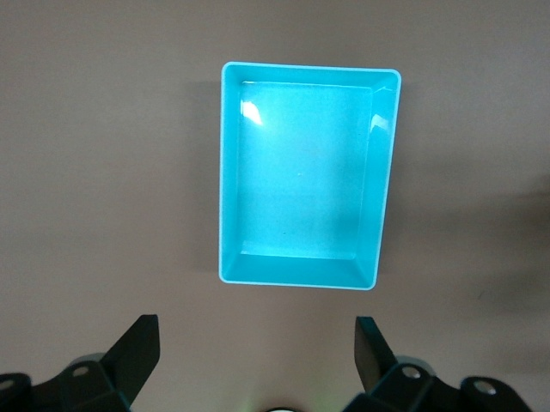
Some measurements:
shallower of the blue container seen at (226, 171) and the surface at (143, 223) = blue container seen at (226, 171)
the surface at (163, 74) distance from lens (millimetres) = 544
real distance the blue container seen at (226, 171) to the surface at (247, 60) (millimetres) = 191
Euclidean the surface at (78, 24)–the surface at (143, 223) (millimetres) = 339
the surface at (76, 301) range from camera (millimetres) = 640
estimated depth of the surface at (78, 24) (millimetres) = 528
distance between the surface at (76, 301) and the surface at (163, 74) (millimetres) = 459
